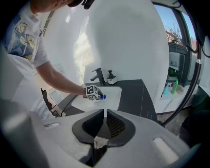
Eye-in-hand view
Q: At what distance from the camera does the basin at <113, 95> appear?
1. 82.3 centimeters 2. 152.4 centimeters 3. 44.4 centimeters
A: 3
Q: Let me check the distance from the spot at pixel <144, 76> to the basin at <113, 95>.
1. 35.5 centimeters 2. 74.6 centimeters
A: 1
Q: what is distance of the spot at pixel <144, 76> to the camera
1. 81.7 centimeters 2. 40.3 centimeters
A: 2
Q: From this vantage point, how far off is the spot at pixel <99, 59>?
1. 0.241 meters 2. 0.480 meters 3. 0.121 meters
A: 2
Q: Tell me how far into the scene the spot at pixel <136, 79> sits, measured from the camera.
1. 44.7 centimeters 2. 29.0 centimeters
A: 1
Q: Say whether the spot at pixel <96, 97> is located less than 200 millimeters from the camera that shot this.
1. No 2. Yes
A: 1
